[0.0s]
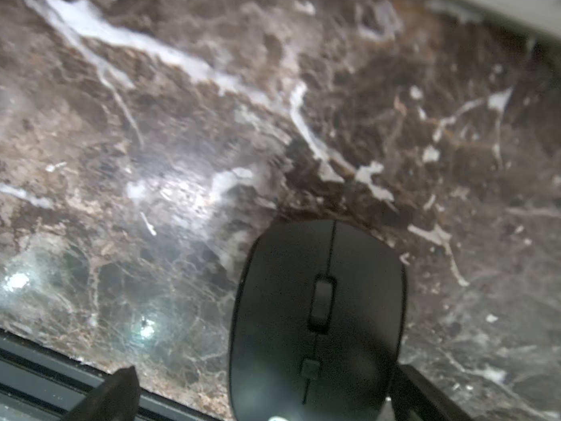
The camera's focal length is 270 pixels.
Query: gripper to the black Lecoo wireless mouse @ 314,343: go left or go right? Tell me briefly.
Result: Right for the black Lecoo wireless mouse @ 314,343.
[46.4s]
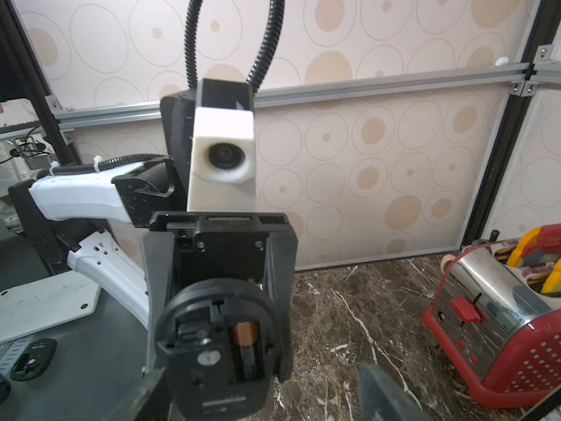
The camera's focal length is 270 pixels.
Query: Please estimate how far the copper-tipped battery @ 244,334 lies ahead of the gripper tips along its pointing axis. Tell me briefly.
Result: 29 mm forward.
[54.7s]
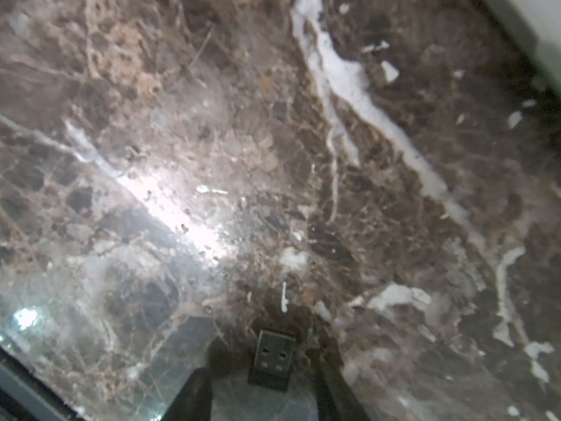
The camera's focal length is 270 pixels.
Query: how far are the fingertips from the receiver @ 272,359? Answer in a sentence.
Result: The fingertips are 8 mm from the receiver @ 272,359.
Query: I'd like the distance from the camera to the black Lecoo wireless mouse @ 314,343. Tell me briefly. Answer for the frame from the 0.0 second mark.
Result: Somewhere near 88 mm.
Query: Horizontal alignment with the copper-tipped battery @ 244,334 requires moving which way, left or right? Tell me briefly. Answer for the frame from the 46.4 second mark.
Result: My answer: left.
